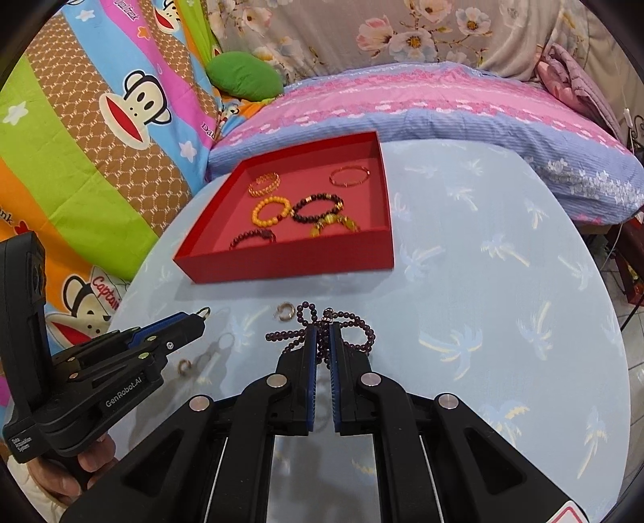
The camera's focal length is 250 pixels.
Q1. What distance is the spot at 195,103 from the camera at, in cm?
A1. Roughly 51.5 centimetres

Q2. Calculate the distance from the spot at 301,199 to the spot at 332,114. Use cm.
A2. Roughly 31.1 centimetres

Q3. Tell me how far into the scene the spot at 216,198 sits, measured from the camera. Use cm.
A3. Roughly 33.5 centimetres

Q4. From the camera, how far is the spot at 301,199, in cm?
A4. Roughly 34.3 centimetres

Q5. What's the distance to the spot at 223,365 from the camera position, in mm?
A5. Roughly 207 millimetres

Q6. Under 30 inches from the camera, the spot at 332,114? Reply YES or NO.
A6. YES

